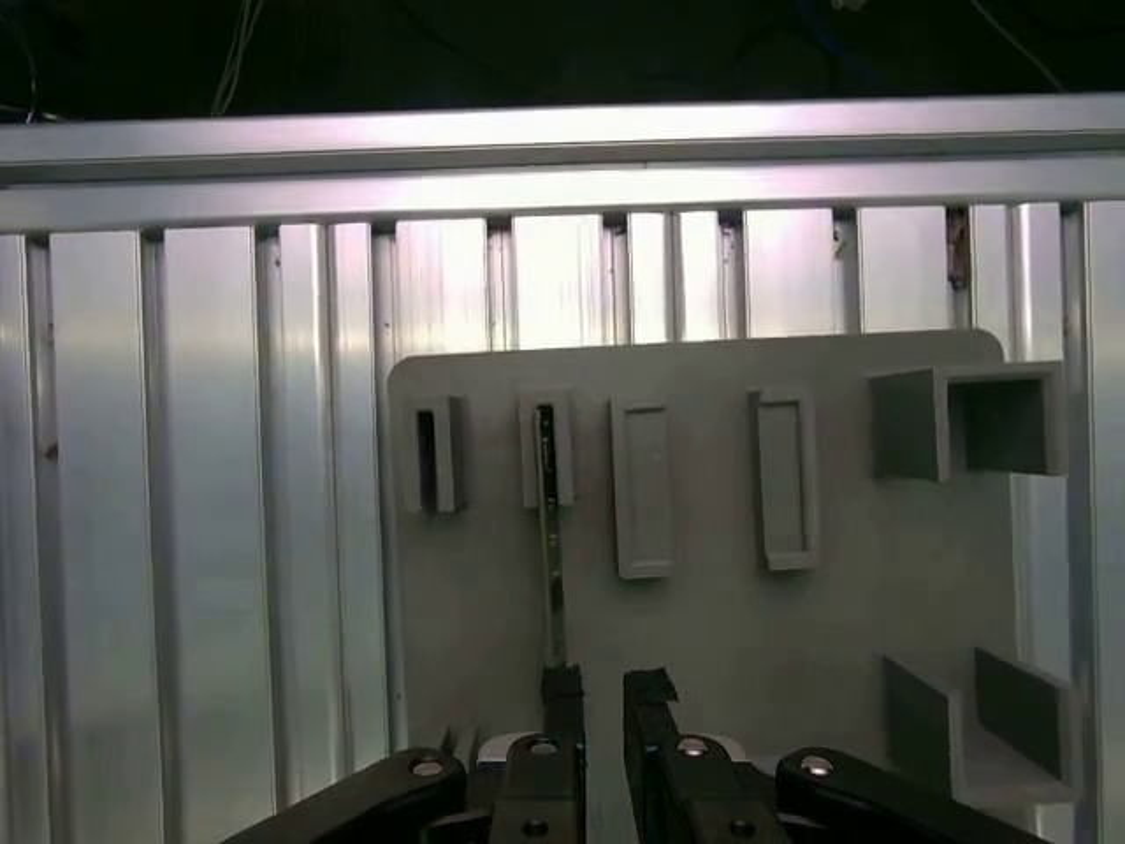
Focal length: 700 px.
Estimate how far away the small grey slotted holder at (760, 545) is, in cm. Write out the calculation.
Real size ≈ 20.6 cm
Edges: (402, 605), (1012, 574)
Size in pixels = √((1012 − 402)² + (605 − 574)²) = 611 px
Depth = focal length × real size ÷ size in pixels = 700 × 20.6 ÷ 611 = 23.6 cm
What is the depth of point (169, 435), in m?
0.239
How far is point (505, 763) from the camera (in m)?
0.110
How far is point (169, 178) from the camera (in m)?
0.246
